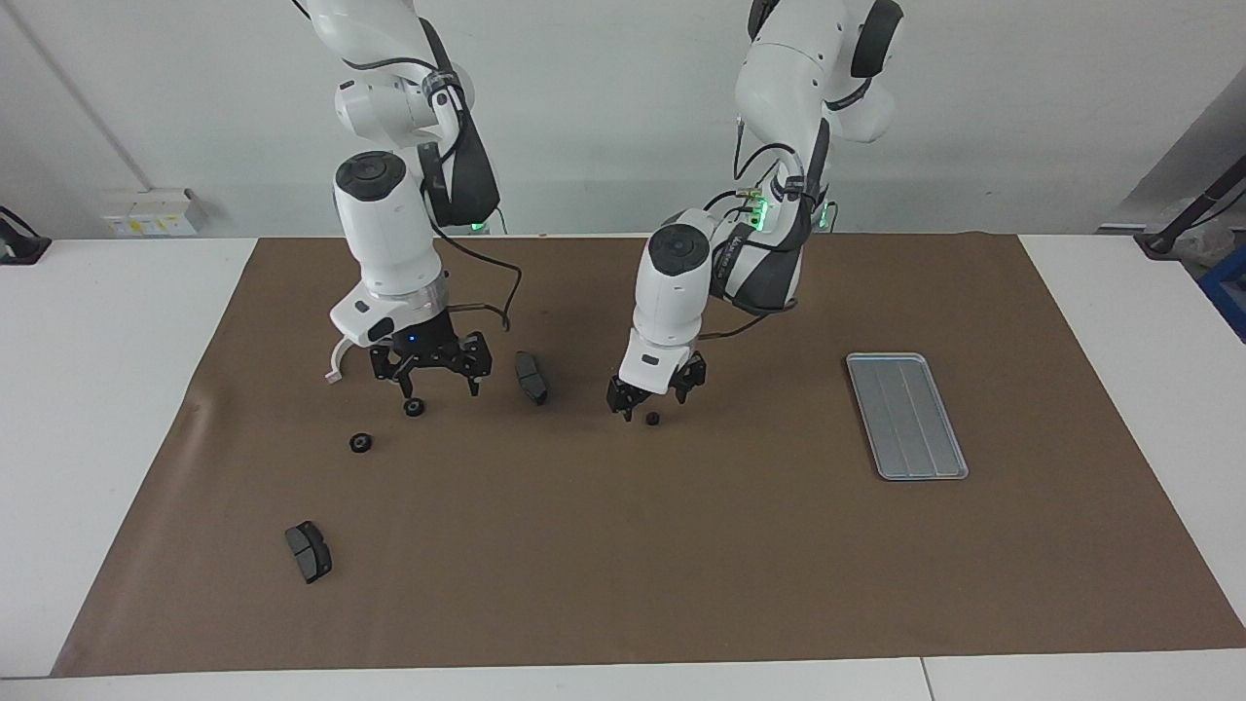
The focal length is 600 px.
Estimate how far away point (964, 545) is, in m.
0.879
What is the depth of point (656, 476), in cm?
93.4
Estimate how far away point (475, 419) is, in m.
0.990
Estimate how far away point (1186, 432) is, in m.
1.004
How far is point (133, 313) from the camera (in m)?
1.103
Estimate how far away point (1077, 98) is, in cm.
175.1
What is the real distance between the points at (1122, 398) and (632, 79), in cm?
131.8
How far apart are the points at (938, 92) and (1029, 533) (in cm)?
132.5
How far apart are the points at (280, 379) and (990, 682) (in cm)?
115.9
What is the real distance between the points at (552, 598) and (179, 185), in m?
1.836
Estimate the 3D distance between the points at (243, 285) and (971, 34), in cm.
184.2
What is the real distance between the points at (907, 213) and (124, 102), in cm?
238.3
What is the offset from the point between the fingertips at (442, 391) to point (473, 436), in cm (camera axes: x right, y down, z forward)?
1.2, 8.1, 12.8
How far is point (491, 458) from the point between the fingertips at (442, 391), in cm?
16.0
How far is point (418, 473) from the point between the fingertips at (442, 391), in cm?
16.9
